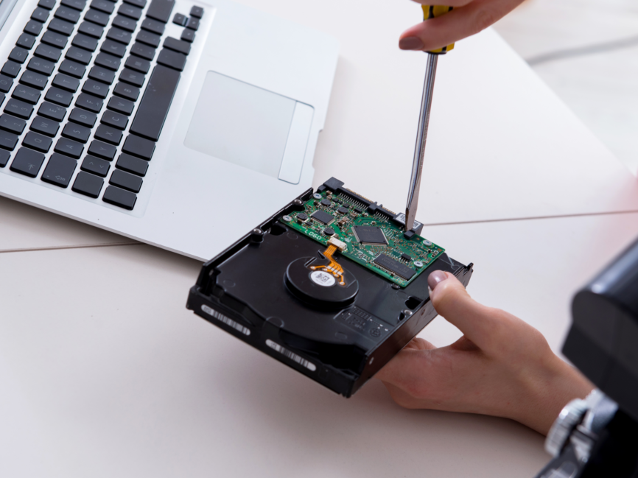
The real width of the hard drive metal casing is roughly 100 mm.
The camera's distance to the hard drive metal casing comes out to 540 mm.
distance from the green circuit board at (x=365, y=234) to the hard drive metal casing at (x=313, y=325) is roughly 95 mm
